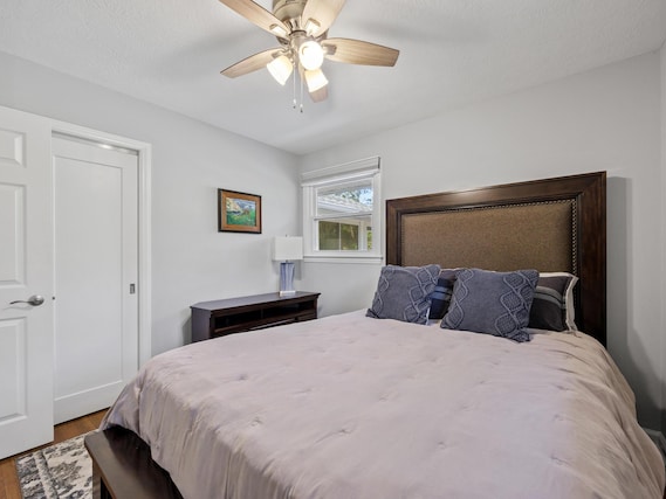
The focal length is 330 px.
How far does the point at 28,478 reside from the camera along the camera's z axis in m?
1.84

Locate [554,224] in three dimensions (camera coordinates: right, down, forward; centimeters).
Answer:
(159, -18, 230)

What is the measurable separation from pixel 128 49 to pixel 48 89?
750 mm

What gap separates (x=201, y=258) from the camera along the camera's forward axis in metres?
3.23

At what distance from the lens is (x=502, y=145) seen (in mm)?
2635

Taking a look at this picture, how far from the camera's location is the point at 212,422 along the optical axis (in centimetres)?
105

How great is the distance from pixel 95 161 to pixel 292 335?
208 cm

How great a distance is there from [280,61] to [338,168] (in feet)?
6.49

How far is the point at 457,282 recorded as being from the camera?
2282 mm

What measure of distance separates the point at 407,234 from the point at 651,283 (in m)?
1.74

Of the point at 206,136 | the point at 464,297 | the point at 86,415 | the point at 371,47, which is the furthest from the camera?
the point at 206,136

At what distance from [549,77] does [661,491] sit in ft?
8.16

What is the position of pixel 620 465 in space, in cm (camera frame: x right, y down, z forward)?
(74, 56, 82)

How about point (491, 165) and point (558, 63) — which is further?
point (491, 165)

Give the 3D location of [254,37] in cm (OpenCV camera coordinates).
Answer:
(-47, -127, 198)

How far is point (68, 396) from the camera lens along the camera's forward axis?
246 centimetres

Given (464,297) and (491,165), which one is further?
(491,165)

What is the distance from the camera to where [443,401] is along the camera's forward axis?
42.0 inches

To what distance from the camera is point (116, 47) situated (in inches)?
81.8

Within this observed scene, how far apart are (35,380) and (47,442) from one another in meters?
0.41

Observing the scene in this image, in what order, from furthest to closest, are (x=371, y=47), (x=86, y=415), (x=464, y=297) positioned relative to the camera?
(x=86, y=415) > (x=464, y=297) > (x=371, y=47)

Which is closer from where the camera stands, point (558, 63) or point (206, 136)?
point (558, 63)

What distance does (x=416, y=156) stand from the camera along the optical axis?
317 centimetres
